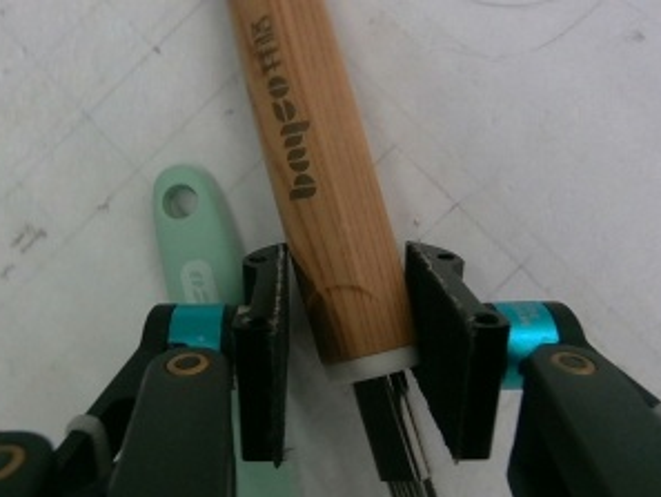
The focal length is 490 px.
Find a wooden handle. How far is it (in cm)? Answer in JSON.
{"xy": [326, 188], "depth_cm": 9.7}
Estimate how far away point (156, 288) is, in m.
0.11
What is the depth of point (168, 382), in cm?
6.4
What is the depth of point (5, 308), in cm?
11.7
